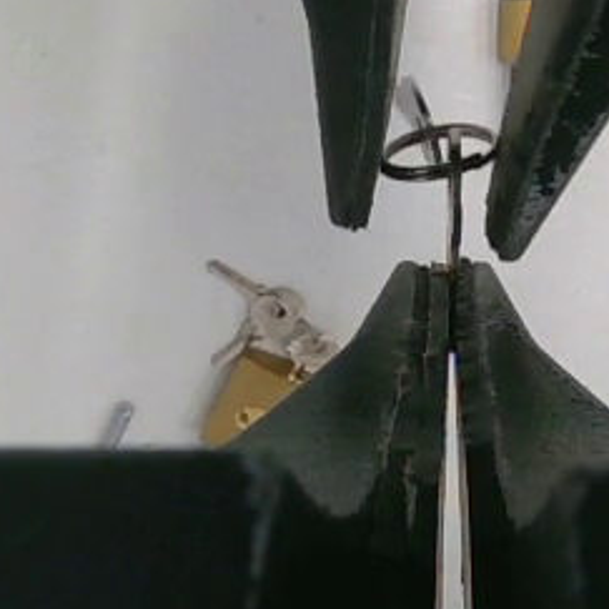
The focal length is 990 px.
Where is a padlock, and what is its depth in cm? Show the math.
Position in the image: (259, 379)
Opposite edges: (203, 425), (282, 359)
Apparent size = sqrt((282 - 203)^2 + (425 - 359)^2) = 103 px
True size: about 4.4 cm
Depth = focal length * true size / apparent size = 990 * 4.4 / 103 = 42.3 cm
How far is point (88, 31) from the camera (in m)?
0.37
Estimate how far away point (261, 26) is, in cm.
37.1
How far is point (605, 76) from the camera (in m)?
0.10
